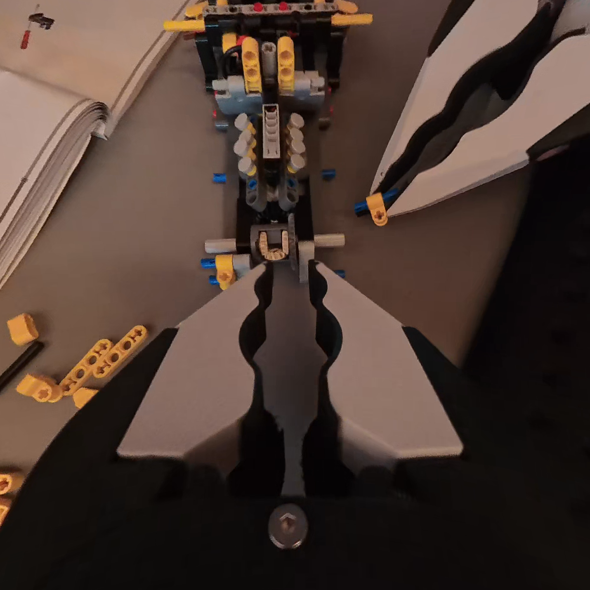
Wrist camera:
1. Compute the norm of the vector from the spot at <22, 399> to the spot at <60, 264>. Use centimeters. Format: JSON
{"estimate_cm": 7.2}
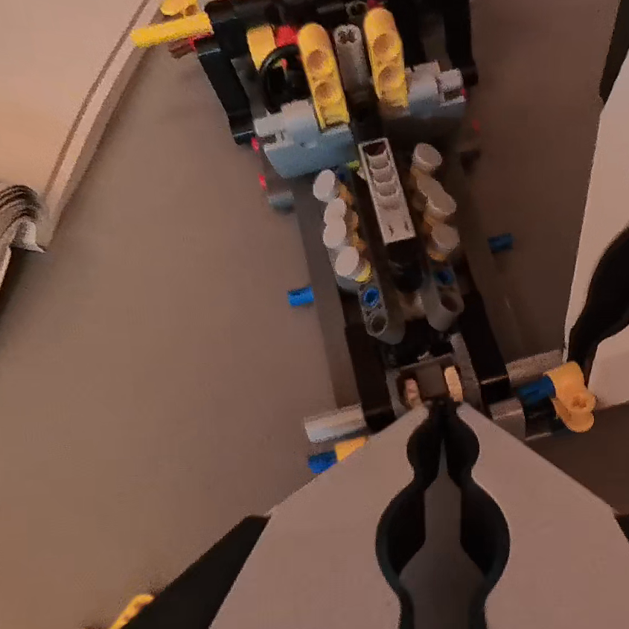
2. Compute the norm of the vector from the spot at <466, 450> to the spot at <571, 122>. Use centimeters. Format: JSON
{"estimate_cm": 15.5}
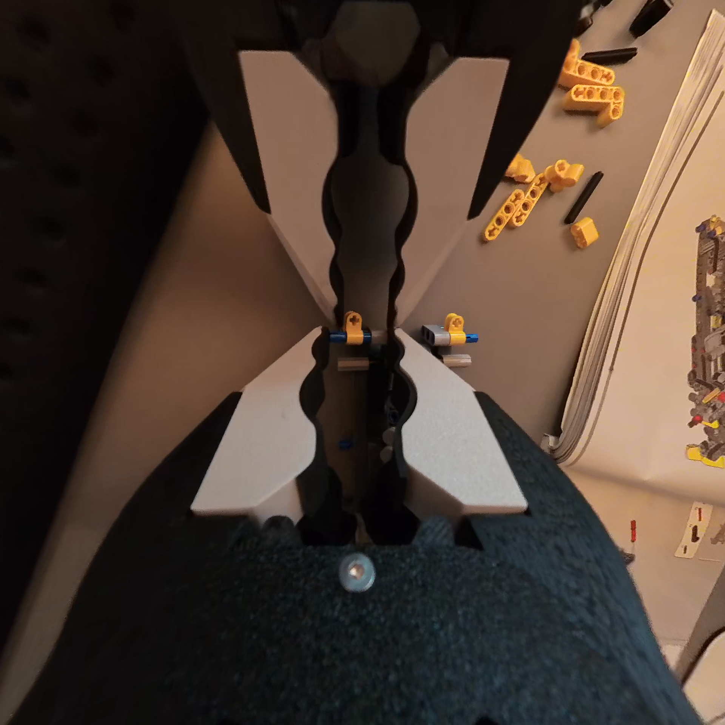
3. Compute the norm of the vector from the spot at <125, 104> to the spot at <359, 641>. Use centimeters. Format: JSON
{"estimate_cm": 18.9}
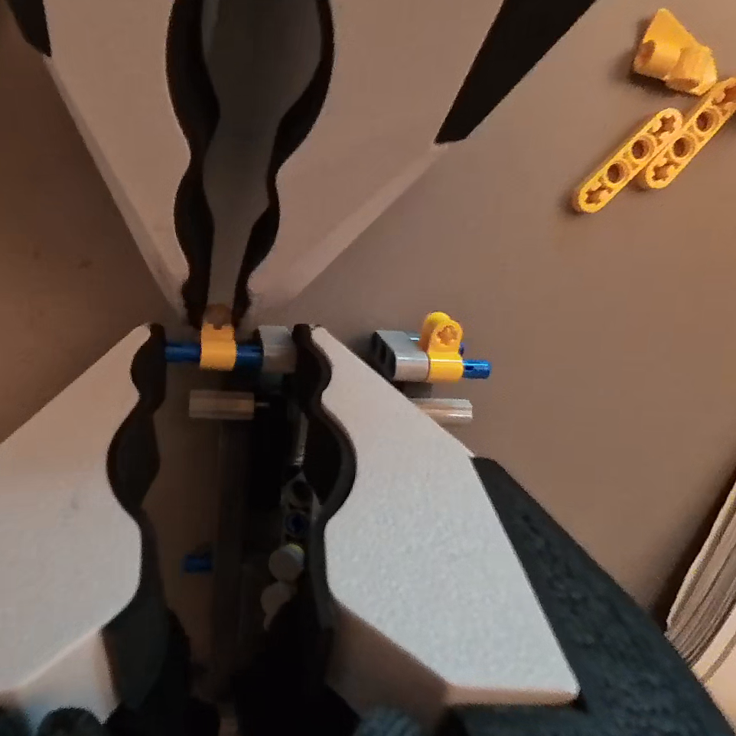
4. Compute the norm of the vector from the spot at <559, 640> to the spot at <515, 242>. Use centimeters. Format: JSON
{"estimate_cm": 12.5}
